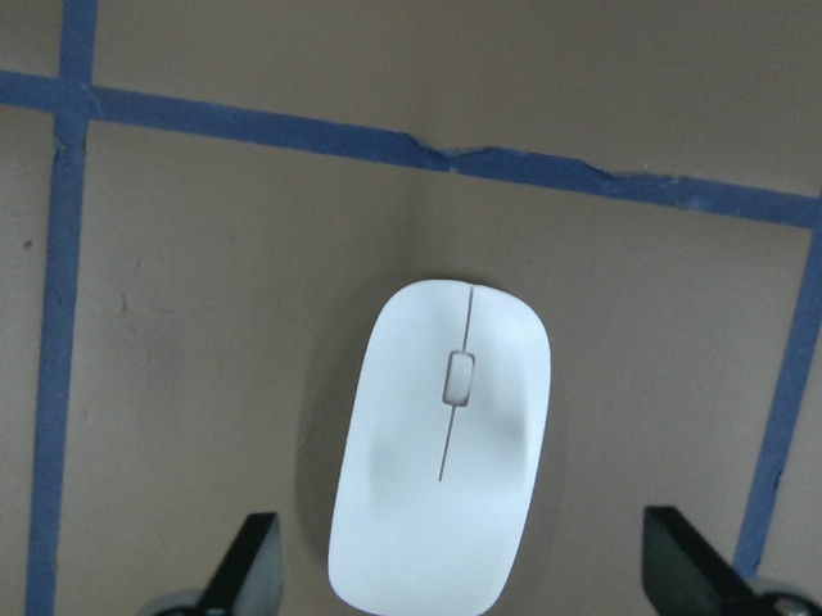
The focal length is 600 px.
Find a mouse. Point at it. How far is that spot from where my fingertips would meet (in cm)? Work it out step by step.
Where the fingertips would meet: at (457, 522), depth ≈ 16.0 cm
Mouse: at (443, 443), depth ≈ 17.3 cm
Ahead = object depth - fingertip depth = 17.3 - 16.0 = 1.3 cm
Right of the fingertips ≈ -0.3 cm
Down from the fingertips ≈ -1.8 cm
Total distance = sqrt(ahead^2 + right^2 + down^2) = sqrt(1.3^2 + (-0.3)^2 + (-1.8)^2) = 2.2 cm
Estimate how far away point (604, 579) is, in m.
0.21
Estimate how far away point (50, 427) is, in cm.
19.4
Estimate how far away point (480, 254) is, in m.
0.19
